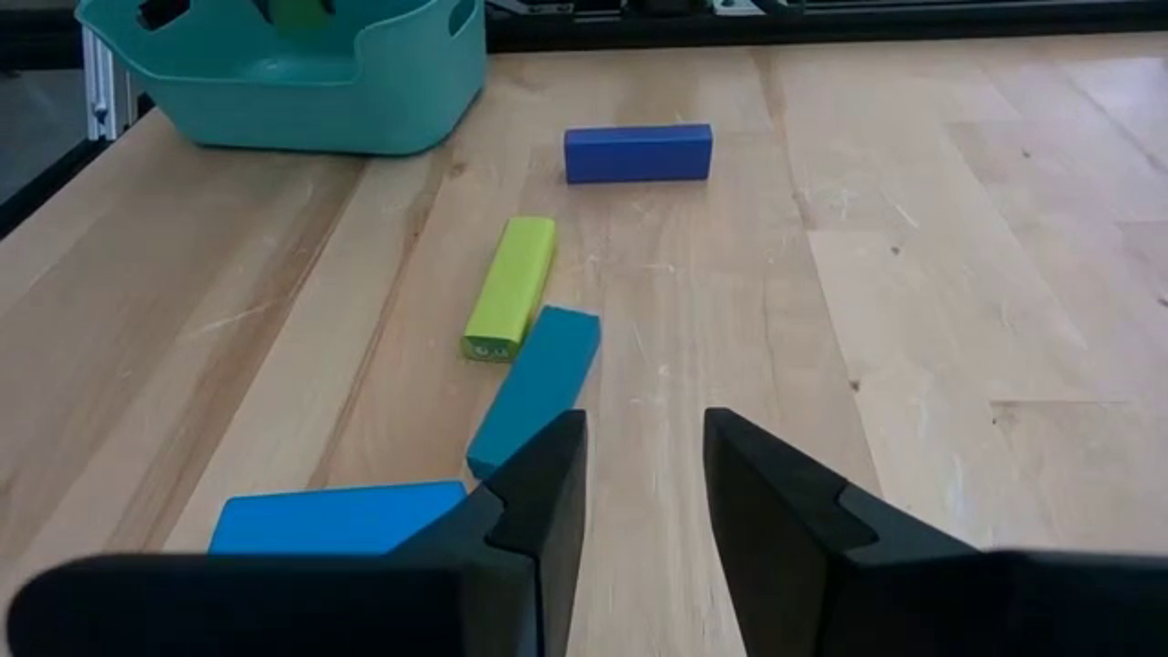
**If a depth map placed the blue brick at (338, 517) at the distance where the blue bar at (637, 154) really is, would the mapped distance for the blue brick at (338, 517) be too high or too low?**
too high

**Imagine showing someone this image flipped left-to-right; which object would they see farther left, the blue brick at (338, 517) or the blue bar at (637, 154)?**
the blue bar

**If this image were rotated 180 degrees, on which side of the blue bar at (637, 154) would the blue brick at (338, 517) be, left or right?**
right

